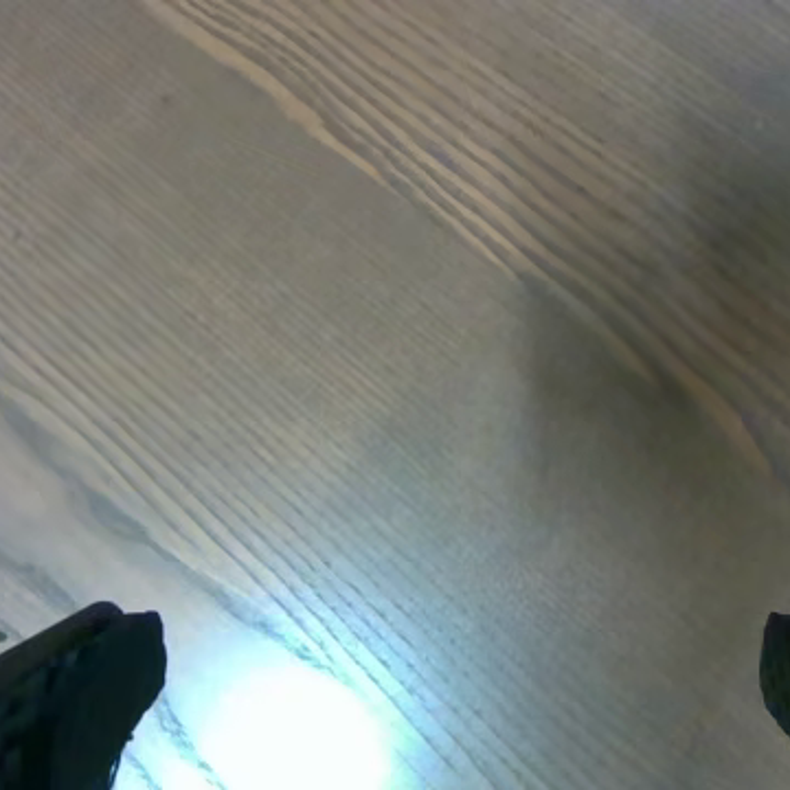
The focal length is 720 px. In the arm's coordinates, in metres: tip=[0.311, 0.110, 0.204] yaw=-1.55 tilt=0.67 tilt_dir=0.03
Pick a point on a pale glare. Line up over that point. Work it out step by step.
Pale glare: pixel (297, 736)
Where the gripper would land: (464, 579)
Offset right in the picture ~ -0.068 m
Offset up in the picture ~ -0.065 m
Picture right, in the arm's axes = (cos(yaw), sin(yaw)) = (cos(-1.55), sin(-1.55)) = (0.021, -1.000)
Picture up, in the arm's axes = (-sin(yaw), cos(yaw)) = (1.000, 0.021)
Move = offset right * picture right + offset up * picture up = -0.068 * (0.021, -1.000) + (-0.065) * (1.000, 0.021) = (-0.066, 0.067) m
New position = tip + move = (0.311, 0.110) + (-0.066, 0.067) = (0.245, 0.177) m
Length of the move = sqrt((-0.066)**2 + 0.067**2) = 0.094 m
Lined up before the move (within 0.02 m)? 0.094 >= 0.02, so no
